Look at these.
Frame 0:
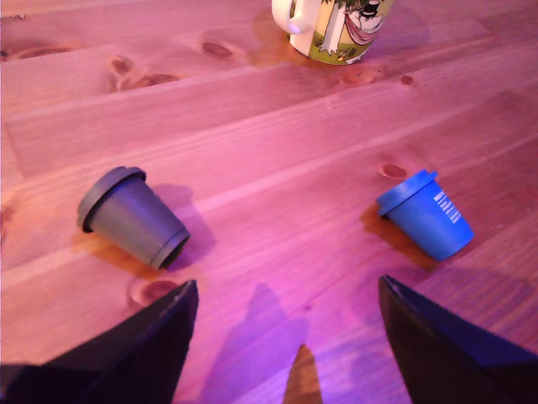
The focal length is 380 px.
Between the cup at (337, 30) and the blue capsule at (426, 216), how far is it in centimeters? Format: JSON {"result_cm": 15.4}
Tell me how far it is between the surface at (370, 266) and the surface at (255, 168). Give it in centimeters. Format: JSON {"result_cm": 8.4}
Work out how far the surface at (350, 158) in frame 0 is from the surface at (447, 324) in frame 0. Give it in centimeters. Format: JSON {"result_cm": 16.0}
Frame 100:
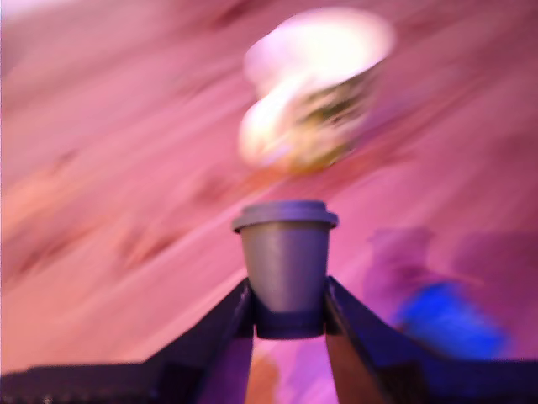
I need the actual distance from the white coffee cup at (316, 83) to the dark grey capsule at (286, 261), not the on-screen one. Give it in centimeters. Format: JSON {"result_cm": 16.2}
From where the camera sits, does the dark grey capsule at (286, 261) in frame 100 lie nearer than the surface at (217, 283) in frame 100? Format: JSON {"result": true}
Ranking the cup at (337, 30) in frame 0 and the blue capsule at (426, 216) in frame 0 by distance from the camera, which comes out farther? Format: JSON {"result": "cup"}
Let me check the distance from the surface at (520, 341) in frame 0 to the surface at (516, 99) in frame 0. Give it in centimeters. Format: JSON {"result_cm": 21.5}
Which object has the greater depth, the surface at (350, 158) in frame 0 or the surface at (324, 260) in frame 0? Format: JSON {"result": "surface at (350, 158) in frame 0"}
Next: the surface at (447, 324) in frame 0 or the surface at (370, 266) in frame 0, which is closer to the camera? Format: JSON {"result": "surface at (447, 324) in frame 0"}
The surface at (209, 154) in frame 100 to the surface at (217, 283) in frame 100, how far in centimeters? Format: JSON {"result_cm": 12.1}
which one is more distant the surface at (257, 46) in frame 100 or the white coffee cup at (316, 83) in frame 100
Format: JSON {"result": "surface at (257, 46) in frame 100"}
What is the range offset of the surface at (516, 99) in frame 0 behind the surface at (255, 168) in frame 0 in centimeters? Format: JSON {"result_cm": 9.5}
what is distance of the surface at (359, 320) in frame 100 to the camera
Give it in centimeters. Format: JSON {"result_cm": 9.4}
